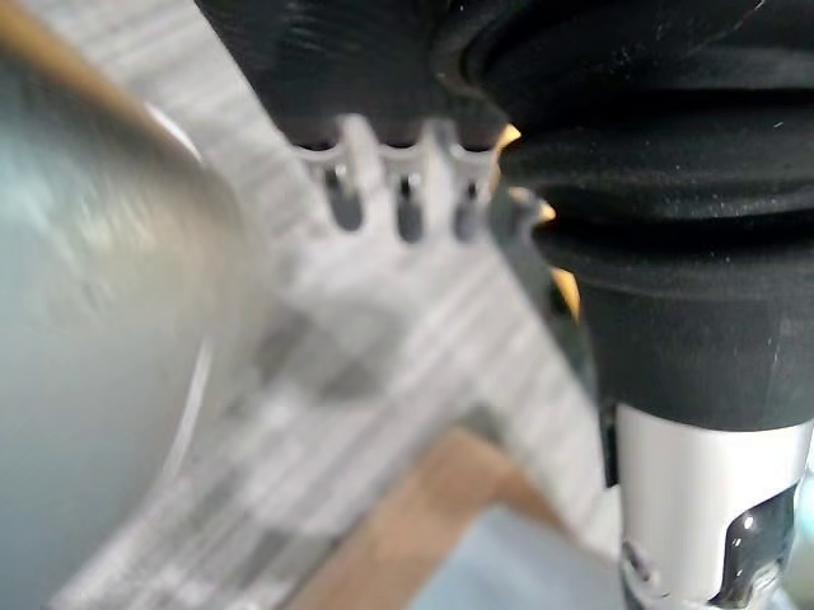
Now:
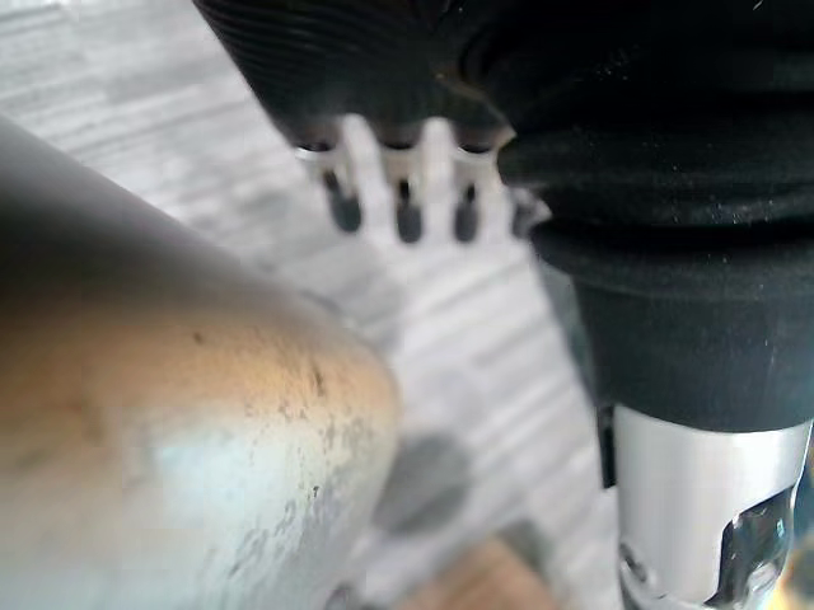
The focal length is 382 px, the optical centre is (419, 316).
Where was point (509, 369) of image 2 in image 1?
[439, 262]
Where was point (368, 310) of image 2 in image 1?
[269, 221]
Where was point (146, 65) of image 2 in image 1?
out of view
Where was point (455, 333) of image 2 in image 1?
[375, 233]
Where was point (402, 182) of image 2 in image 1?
on the gripper
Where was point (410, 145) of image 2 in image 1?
on the gripper
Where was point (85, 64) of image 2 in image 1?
out of view
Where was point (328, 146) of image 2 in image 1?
on the gripper
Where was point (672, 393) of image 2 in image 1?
on the gripper
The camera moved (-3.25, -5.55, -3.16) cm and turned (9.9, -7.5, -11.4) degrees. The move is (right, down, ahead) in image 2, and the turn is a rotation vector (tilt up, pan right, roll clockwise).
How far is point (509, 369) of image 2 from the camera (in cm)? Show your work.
Same point in image 1: (439, 262)
Lens distortion: small
Corrected for the turn = (439, 262) rotated by (-9.9, 7.5, 11.4) degrees = (493, 338)
Shift in y = 338 - 369 = -31 px
Pixels from centre = 338 - 316 = 22 px
Depth = (focal length * move down - pixels from centre * move ahead) / shift = (382 * (-5.55) - 22 * (-3.16)) / (-31) = (-2120.1 - (-69.52)) / (-31) = -2050.58 / (-31) = 66.1 cm
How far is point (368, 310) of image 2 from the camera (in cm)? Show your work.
Same point in image 1: (269, 221)
Lens distortion: small
Corrected for the turn = (269, 221) rotated by (-9.9, 7.5, 11.4) degrees = (341, 270)
Shift in y = 270 - 310 = -40 px
Pixels from centre = 270 - 316 = -46 px
Depth = (focal length * move down - pixels from centre * move ahead) / shift = (382 * (-5.55) - (-46) * (-3.16)) / (-40) = (-2120.1 - 145.36) / (-40) = -2265.46 / (-40) = 56.6 cm
